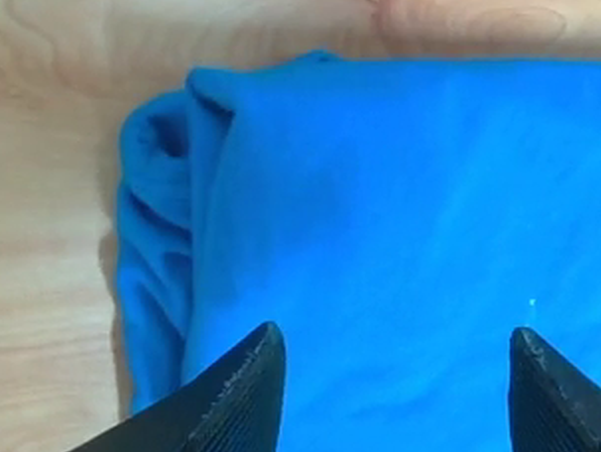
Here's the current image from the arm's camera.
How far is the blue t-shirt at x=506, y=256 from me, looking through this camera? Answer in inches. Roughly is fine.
It's about 8 inches away.
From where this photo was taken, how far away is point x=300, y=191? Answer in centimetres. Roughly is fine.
It's roughly 17 centimetres from the lens.
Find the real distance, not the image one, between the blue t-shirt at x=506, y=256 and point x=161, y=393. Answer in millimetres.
About 98 millimetres apart.
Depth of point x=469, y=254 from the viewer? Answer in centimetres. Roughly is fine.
I'd estimate 20 centimetres.
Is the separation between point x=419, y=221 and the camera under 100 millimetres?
No
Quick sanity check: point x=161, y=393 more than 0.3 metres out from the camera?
No
